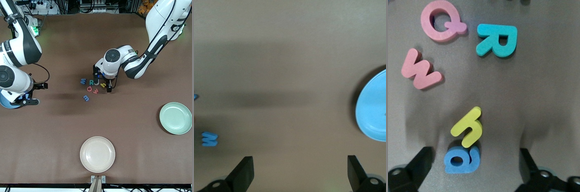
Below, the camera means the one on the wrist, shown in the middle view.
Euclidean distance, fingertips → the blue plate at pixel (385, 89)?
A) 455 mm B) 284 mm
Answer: B) 284 mm
